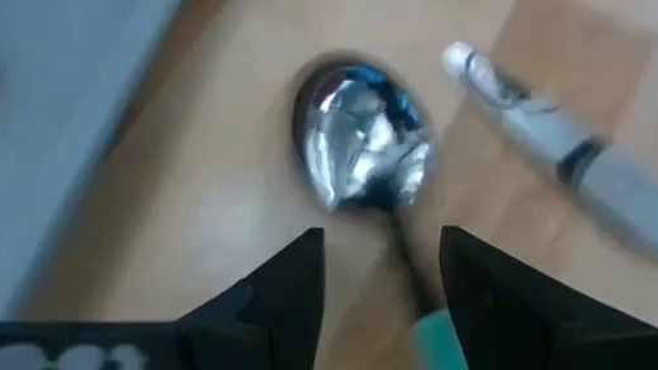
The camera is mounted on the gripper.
Please determine how far apart the spoon at <359, 149> and point <612, 10> are. [metres]
If it isn't there, say "missing".

0.106

